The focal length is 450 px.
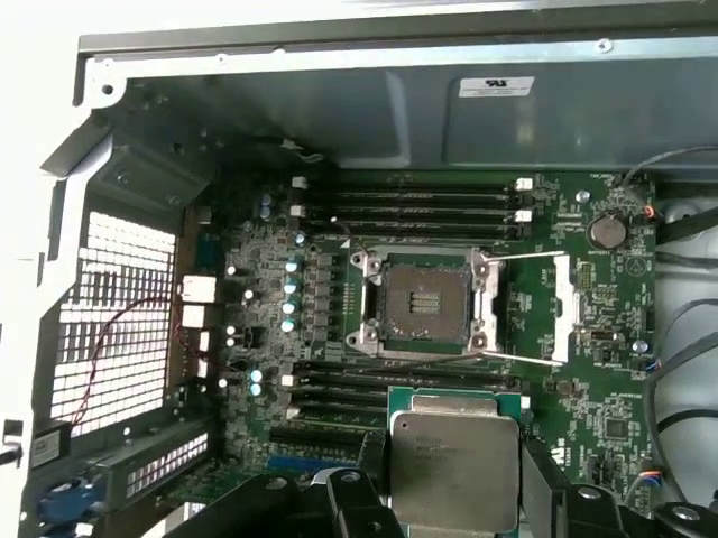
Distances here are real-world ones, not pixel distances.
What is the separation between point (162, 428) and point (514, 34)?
0.257 metres

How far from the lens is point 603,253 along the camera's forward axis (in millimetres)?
258

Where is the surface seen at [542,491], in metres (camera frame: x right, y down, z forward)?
(0.048, 0.055, 0.114)

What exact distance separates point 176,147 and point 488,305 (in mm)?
190

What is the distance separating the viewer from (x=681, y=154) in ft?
0.768

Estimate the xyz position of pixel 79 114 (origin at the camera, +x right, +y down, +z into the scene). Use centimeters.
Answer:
(-11.1, -6.5, 17.6)

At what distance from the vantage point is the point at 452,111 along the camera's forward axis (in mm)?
205

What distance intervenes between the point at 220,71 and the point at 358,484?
148mm

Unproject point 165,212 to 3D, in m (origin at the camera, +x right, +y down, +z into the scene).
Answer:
(-0.109, -0.037, 0.252)

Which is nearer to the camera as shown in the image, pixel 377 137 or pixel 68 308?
pixel 68 308

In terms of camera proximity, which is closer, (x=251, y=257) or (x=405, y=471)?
(x=405, y=471)

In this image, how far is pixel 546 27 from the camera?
0.140 metres

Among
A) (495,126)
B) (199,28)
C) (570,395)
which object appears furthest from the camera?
(570,395)

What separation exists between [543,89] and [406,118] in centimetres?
6.3

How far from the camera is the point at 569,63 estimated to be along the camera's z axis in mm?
143

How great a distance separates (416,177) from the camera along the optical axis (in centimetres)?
28.1

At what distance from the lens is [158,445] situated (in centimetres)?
23.5

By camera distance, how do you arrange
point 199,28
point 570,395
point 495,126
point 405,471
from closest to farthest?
point 405,471 < point 199,28 < point 495,126 < point 570,395

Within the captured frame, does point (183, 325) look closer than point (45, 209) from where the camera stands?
No

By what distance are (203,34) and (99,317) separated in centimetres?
13.5

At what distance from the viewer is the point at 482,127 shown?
0.219 meters

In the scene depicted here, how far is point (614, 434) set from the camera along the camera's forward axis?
248 millimetres

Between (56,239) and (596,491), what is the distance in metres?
0.213
